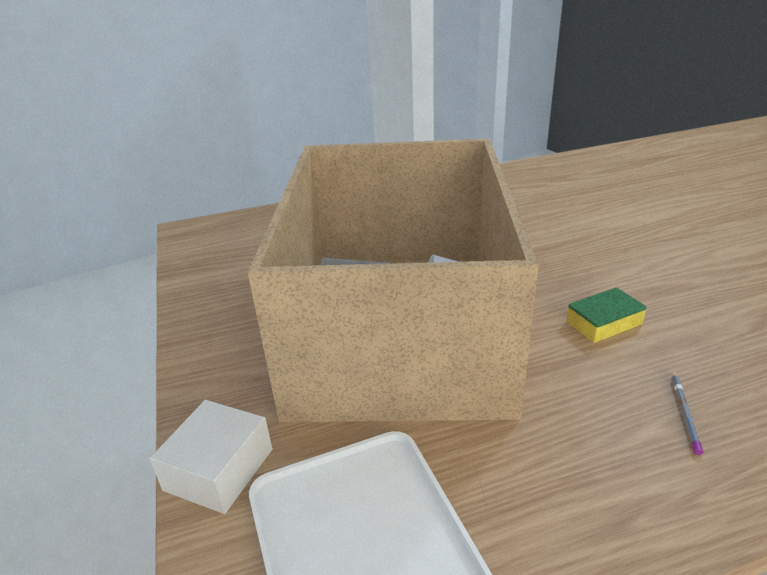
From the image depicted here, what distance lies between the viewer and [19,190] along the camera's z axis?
8.158 feet

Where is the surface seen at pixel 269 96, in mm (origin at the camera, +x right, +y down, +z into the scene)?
(-570, -954, 2831)

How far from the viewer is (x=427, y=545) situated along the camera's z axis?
1.831 ft

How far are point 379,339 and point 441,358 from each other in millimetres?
75

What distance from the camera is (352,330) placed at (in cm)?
63.0

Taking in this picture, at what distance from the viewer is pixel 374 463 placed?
64.7 centimetres

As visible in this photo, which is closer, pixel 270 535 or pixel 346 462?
pixel 270 535

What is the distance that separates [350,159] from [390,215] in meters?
0.118

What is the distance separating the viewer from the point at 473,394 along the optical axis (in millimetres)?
675

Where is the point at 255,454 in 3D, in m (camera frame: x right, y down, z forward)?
(-0.144, 0.188, 0.640)

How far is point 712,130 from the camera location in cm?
154.5

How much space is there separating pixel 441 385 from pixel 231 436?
0.244 m

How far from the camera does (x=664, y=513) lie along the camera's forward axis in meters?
0.578

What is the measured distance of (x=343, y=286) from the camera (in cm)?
59.8

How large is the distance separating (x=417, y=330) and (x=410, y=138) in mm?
1267

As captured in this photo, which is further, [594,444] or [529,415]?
[529,415]

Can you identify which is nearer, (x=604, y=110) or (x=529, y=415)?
(x=529, y=415)
